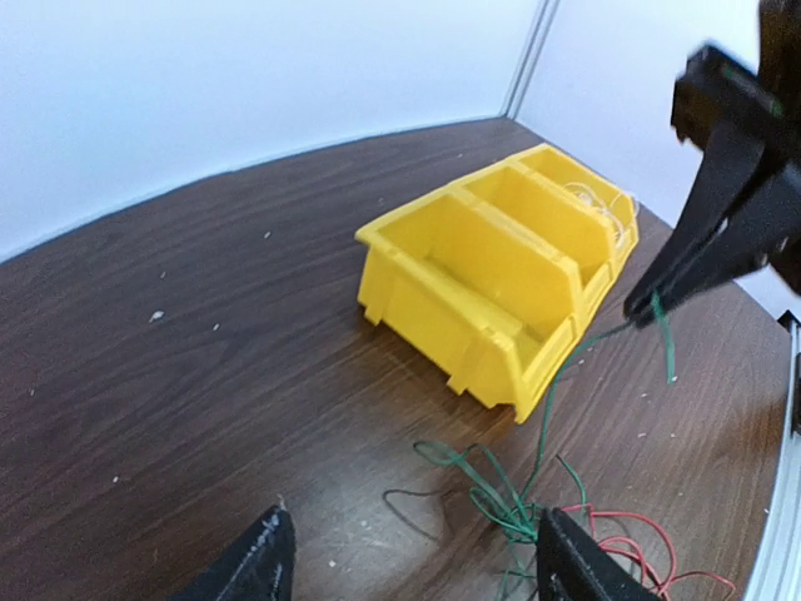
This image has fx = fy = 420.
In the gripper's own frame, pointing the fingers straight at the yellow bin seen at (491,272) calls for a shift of 2.7 inches right and 1.5 inches down.
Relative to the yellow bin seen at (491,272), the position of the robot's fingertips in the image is lower.
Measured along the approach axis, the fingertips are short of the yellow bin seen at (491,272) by 12.0 inches.
